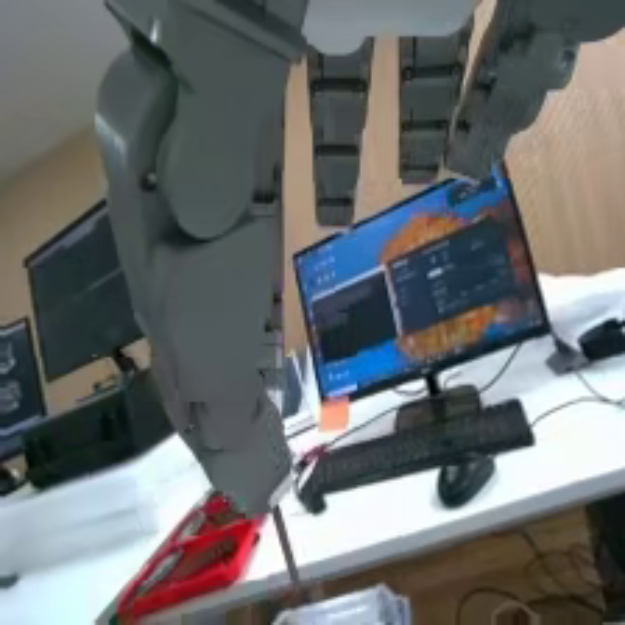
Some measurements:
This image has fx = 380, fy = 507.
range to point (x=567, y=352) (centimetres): 90.1
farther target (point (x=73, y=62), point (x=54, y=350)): point (x=73, y=62)
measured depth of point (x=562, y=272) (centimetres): 221.6
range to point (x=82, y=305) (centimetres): 113.1
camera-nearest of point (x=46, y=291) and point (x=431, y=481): point (x=431, y=481)
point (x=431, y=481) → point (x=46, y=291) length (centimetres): 121.5
